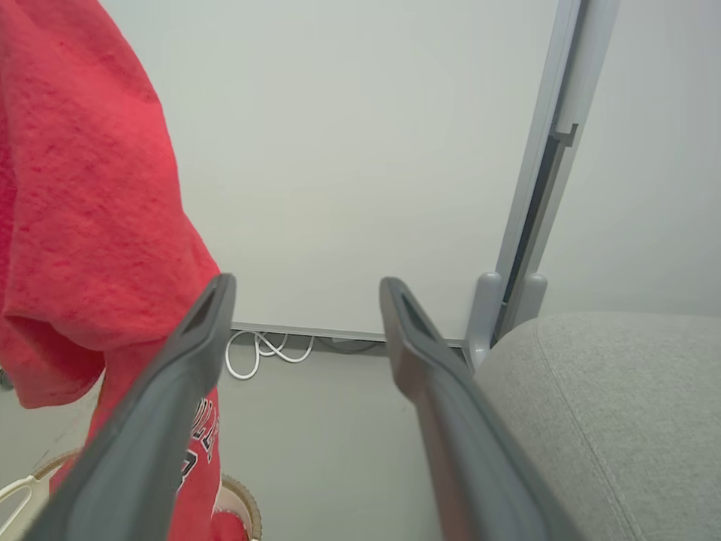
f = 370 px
the spot at (574, 235) vs the spot at (540, 320) nearer: the spot at (540, 320)
the spot at (687, 136) z distance from camera: 584 millimetres
the spot at (364, 424) observed depth: 674 millimetres
which farther the spot at (523, 202) vs the spot at (232, 34): the spot at (523, 202)
depth at the spot at (662, 134): 584 millimetres
the spot at (687, 136) → the spot at (364, 424) length: 685 millimetres
